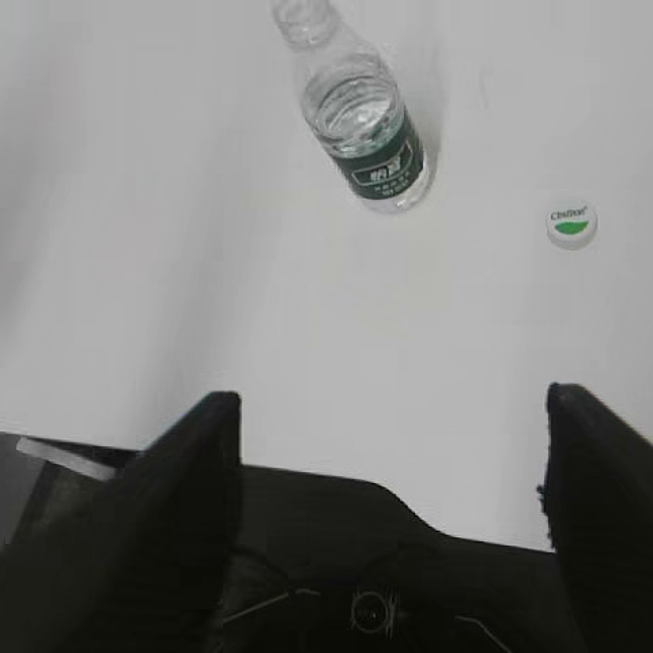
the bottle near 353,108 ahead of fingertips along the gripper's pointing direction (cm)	29.7
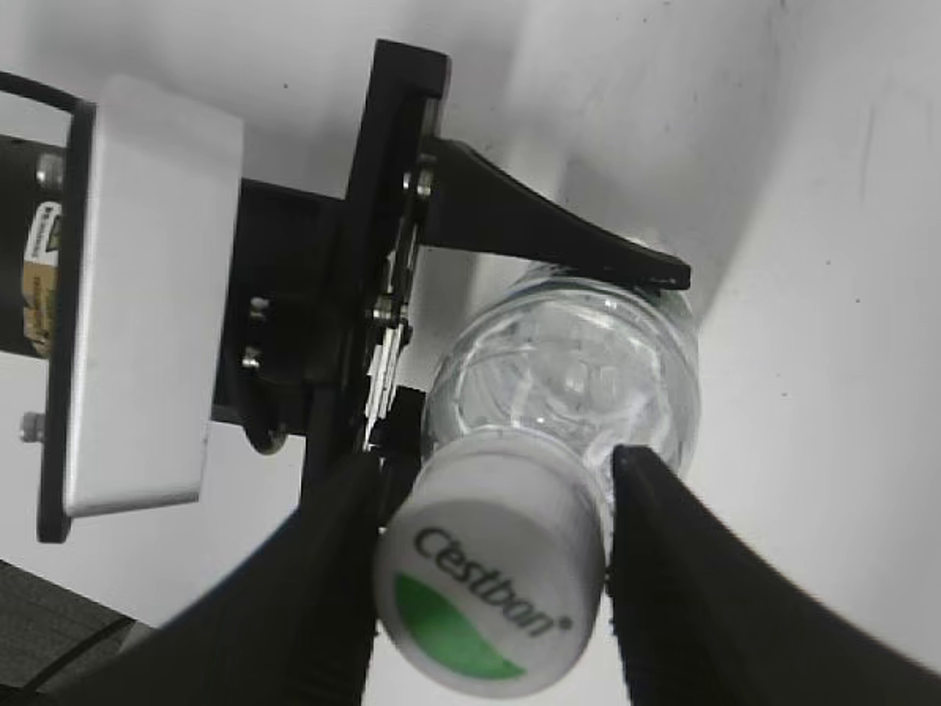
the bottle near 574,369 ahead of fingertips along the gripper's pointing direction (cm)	4.0
